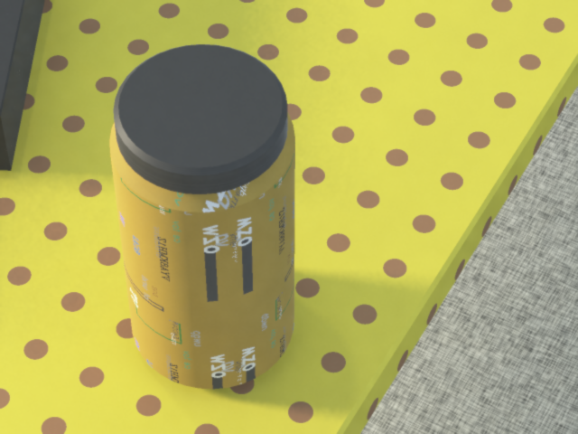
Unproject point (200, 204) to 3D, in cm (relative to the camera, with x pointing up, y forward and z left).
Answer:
(0.4, 65.1, 3.2)

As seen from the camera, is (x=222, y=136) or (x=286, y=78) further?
(x=286, y=78)

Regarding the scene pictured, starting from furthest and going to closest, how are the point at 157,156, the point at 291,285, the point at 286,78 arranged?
the point at 286,78, the point at 291,285, the point at 157,156

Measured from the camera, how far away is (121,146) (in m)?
0.654

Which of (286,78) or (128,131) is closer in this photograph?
(128,131)

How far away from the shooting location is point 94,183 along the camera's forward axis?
0.823 metres

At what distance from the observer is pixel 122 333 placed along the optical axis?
0.772 meters

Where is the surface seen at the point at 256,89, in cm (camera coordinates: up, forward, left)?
(4.7, 66.2, 1.2)

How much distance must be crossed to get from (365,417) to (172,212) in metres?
0.162

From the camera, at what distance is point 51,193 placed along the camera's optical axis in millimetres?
819

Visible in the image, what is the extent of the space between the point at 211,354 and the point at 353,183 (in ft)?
0.443

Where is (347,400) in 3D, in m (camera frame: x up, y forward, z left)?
(-0.078, 0.751, -0.025)

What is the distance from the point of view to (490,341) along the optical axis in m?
1.651

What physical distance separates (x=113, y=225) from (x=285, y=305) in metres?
0.113

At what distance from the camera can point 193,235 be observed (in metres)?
0.663

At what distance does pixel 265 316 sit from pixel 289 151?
8.4 cm

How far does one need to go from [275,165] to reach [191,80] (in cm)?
4.5

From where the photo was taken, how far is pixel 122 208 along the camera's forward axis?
0.680 metres

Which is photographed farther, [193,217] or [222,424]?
[222,424]

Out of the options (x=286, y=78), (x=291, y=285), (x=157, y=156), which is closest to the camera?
(x=157, y=156)

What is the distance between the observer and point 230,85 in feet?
2.176

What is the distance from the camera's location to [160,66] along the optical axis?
2.195 ft

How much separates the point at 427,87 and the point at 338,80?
4.4 cm
